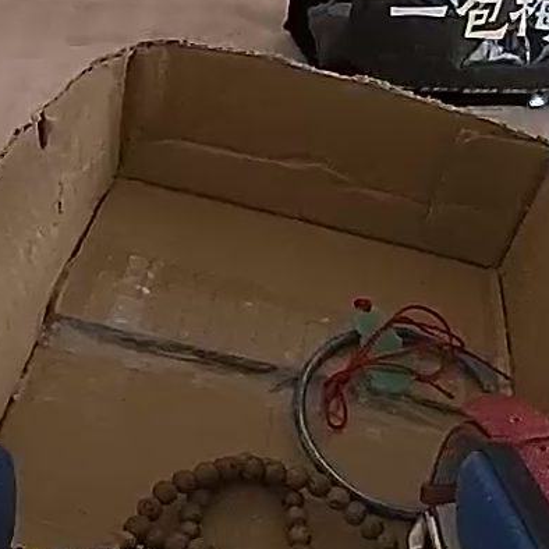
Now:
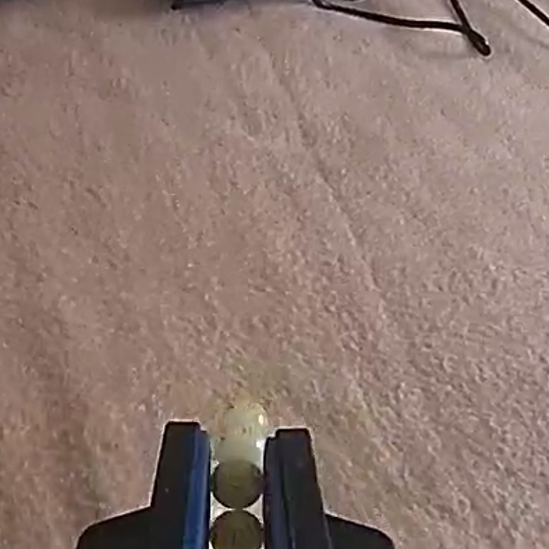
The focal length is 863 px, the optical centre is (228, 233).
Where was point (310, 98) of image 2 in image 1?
out of view
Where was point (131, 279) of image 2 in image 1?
out of view
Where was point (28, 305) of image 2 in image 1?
out of view
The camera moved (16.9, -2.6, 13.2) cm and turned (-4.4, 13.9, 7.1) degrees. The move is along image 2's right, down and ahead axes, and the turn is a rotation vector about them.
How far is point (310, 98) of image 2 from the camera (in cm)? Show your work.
Match in image 1: out of view, so can't triangulate
Estimated depth: about 32.4 cm
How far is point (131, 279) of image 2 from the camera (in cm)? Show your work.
Match in image 1: out of view, so can't triangulate
Estimated depth: about 23.9 cm
